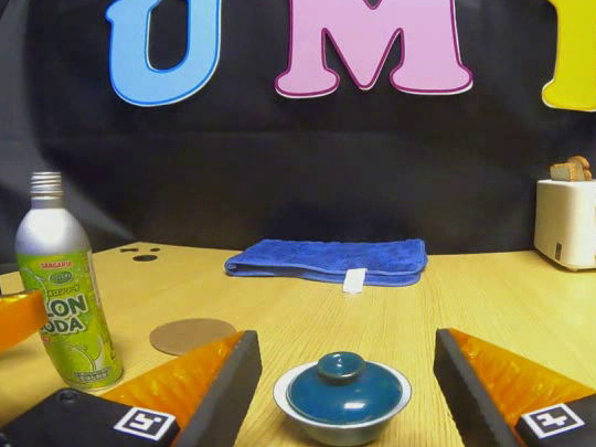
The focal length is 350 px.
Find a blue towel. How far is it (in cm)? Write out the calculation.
Pixel: (317, 261)
Opposite edges: (225, 262), (425, 262)
Size in the image = 425 - 225 = 200 px
Physical size ≈ 37.1 cm
Depth = focal length × physical size / size in the image = 350 × 37.1 / 200 = 64.9 cm
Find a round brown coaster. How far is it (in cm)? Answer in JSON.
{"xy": [180, 336], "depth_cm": 33.8}
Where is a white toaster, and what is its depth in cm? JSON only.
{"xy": [582, 209], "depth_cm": 51.3}
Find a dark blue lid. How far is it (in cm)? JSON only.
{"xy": [341, 393], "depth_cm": 16.4}
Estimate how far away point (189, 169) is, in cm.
73.4
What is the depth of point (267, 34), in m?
0.64
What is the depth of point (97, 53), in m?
0.64
